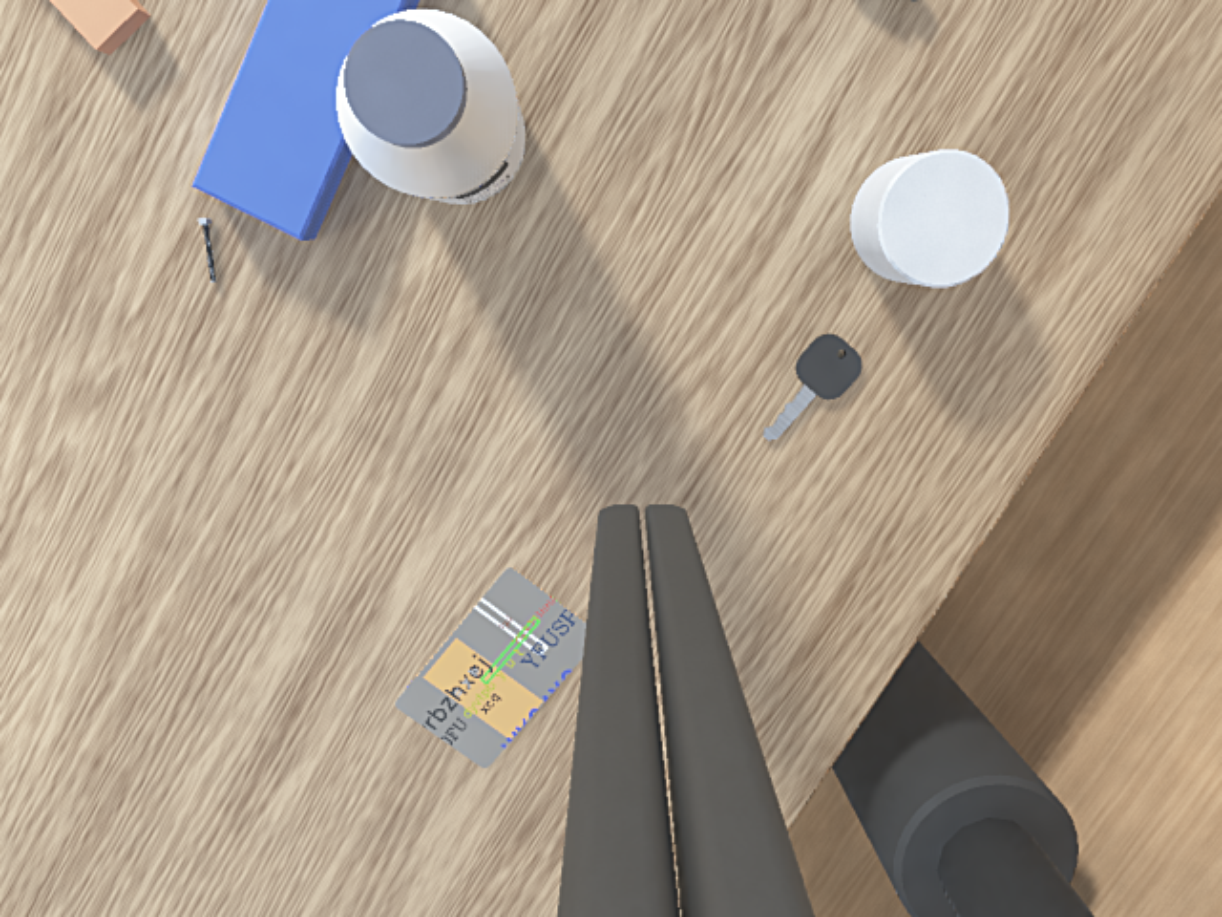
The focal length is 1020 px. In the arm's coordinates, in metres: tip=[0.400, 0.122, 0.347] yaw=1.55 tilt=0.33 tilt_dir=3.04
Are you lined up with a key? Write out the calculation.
Key: pixel (820, 377)
Spot straight below the gripper: (588, 341)
Gap right in the picture ≈ 0.100 m
Gap up in the picture ≈ -0.017 m
Picture right, in the arm's axes = (cos(yaw), sin(yaw)) = (cos(1.55), sin(1.55)) = (0.021, 1.000)
Picture up, in the arm's axes = (-sin(yaw), cos(yaw)) = (-1.000, 0.021)
Move = gap right * picture right + gap up * picture up = 0.100 * (0.021, 1.000) + (-0.017) * (-1.000, 0.021) = (0.019, 0.100) m
Target = tip + move = (0.400, 0.122) + (0.019, 0.100) = (0.419, 0.222) m
Distance to move = sqrt(0.019^2 + 0.100^2) = 0.102 m
Lined up (within 0.02 m)? 0.102 >= 0.02, so no
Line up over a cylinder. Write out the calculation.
Cylinder: pixel (930, 218)
Spot straight below the gripper: (588, 341)
Gap right in the picture ≈ 0.132 m
Gap up in the picture ≈ 0.049 m
Picture right, in the arm's axes = (cos(yaw), sin(yaw)) = (cos(1.55), sin(1.55)) = (0.021, 1.000)
Picture up, in the arm's axes = (-sin(yaw), cos(yaw)) = (-1.000, 0.021)
Move = gap right * picture right + gap up * picture up = 0.132 * (0.021, 1.000) + 0.049 * (-1.000, 0.021) = (-0.046, 0.133) m
Target = tip + move = (0.400, 0.122) + (-0.046, 0.133) = (0.354, 0.255) m
Distance to move = sqrt((-0.046)^2 + 0.133^2) = 0.141 m
Lined up before the move (within 0.02 m)? 0.141 >= 0.02, so no
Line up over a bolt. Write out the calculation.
Bolt: pixel (209, 247)
Spot straight below the gripper: (588, 341)
Gap right in the picture ≈ -0.155 m
Gap up in the picture ≈ 0.041 m
Picture right, in the arm's axes = (cos(yaw), sin(yaw)) = (cos(1.55), sin(1.55)) = (0.021, 1.000)
Picture up, in the arm's axes = (-sin(yaw), cos(yaw)) = (-1.000, 0.021)
Move = gap right * picture right + gap up * picture up = -0.155 * (0.021, 1.000) + 0.041 * (-1.000, 0.021) = (-0.044, -0.154) m
Target = tip + move = (0.400, 0.122) + (-0.044, -0.154) = (0.356, -0.032) m
Distance to move = sqrt((-0.044)^2 + (-0.154)^2) = 0.160 m
Lined up before the move (within 0.02 m)? 0.160 >= 0.02, so no
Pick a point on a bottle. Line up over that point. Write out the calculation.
Bottle: pixel (428, 104)
Spot straight below the gripper: (588, 341)
Gap right in the picture ≈ -0.046 m
Gap up in the picture ≈ 0.078 m
Picture right, in the arm's axes = (cos(yaw), sin(yaw)) = (cos(1.55), sin(1.55)) = (0.021, 1.000)
Picture up, in the arm's axes = (-sin(yaw), cos(yaw)) = (-1.000, 0.021)
Move = gap right * picture right + gap up * picture up = -0.046 * (0.021, 1.000) + 0.078 * (-1.000, 0.021) = (-0.079, -0.044) m
Target = tip + move = (0.400, 0.122) + (-0.079, -0.044) = (0.321, 0.078) m
Distance to move = sqrt((-0.079)^2 + (-0.044)^2) = 0.090 m
Lined up before the move (within 0.02 m)? 0.090 >= 0.02, so no
